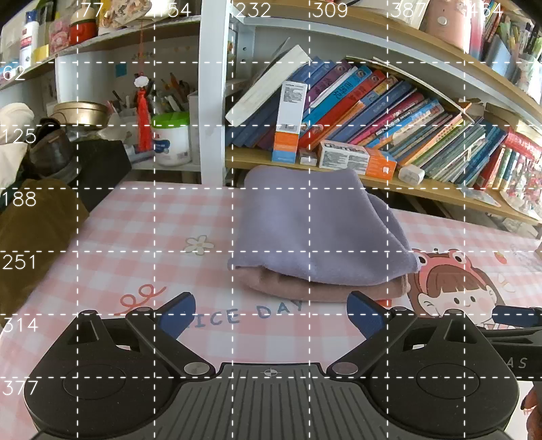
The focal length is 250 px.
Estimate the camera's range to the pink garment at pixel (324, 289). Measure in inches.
9.5
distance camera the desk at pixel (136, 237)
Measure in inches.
11.8
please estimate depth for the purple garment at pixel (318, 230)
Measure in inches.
10.2
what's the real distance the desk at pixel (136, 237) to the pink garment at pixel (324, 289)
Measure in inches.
9.6
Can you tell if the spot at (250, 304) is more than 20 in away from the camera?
nope
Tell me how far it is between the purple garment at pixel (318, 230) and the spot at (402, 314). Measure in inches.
6.9
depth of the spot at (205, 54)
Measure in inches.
11.4
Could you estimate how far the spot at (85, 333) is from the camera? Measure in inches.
2.8
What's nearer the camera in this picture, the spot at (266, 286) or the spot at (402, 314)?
spot at (402, 314)
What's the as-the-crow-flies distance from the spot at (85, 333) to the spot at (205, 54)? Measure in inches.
14.6
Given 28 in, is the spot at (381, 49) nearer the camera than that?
yep
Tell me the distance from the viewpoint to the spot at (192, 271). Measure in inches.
10.6
